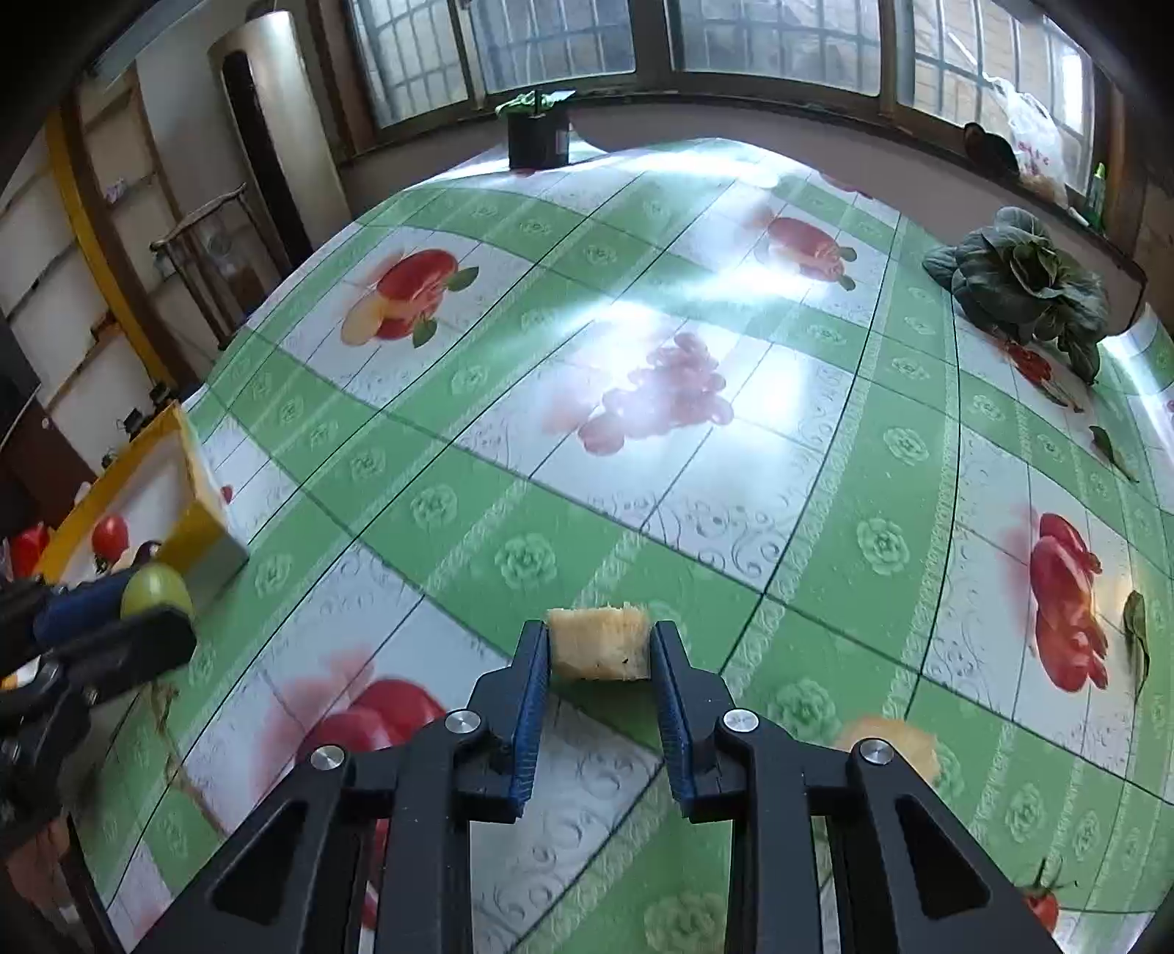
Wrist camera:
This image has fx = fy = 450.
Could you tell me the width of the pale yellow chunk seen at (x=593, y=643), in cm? 2.5 cm
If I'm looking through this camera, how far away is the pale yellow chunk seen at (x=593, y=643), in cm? 11.0 cm
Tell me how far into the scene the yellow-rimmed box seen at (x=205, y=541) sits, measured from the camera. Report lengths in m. 0.145 m
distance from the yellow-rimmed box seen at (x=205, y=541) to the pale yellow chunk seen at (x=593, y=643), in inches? 6.9 in
